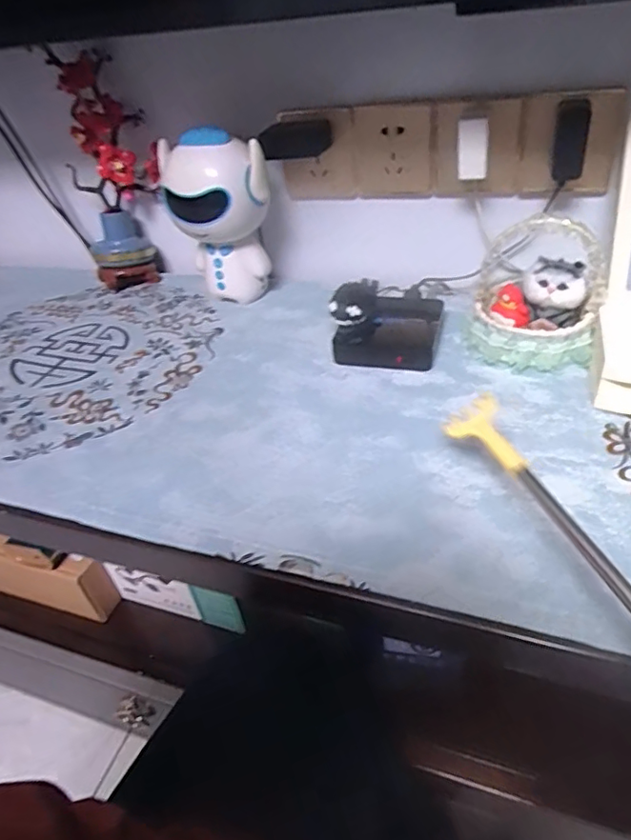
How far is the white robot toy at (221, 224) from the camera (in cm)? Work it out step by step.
Edges: (205, 127), (230, 301)
Actual size ≈ 19.7 cm
Size in pixels = √((230 - 205)² + (301 - 127)²) = 176 px
Focal length ≈ 550 px
Distance = focal length · actual size / size in pixels = 550 · 19.7 / 176 = 61.6 cm
